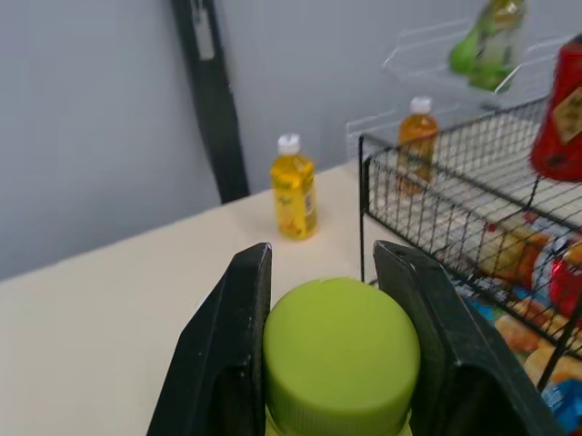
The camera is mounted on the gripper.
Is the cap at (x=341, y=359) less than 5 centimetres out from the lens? Nope.
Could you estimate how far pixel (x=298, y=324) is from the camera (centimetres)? ~7.1 centimetres.
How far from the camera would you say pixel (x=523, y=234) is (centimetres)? ~36.2 centimetres.
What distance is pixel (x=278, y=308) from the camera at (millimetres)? ~75 millimetres.
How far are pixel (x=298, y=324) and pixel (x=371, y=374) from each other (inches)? ~0.7 inches.
